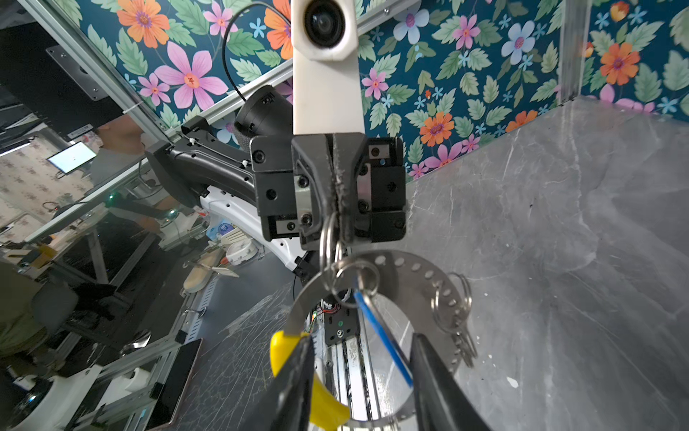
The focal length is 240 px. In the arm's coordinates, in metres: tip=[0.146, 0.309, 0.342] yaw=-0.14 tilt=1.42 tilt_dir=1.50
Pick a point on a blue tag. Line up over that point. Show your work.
Blue tag: pixel (384, 336)
Going straight down, the gripper lands: below the image
Offset right in the image ≈ 0.010 m
Offset up in the image ≈ 0.002 m
Image right, in the arm's axes = (cos(yaw), sin(yaw)) = (cos(-0.14), sin(-0.14)) = (0.990, -0.140)
Image up, in the arm's axes = (-sin(yaw), cos(yaw)) = (0.140, 0.990)
Move = offset right × image right + offset up × image up = 0.010 × (0.990, -0.140) + 0.002 × (0.140, 0.990) = (0.010, 0.001) m
Goal = tip + move = (0.146, 0.309) + (0.010, 0.001) = (0.156, 0.310) m
Distance to move = √(0.010² + 0.001²) = 0.010 m
Lined up already (within 0.02 m)? 0.010 < 0.02, so yes
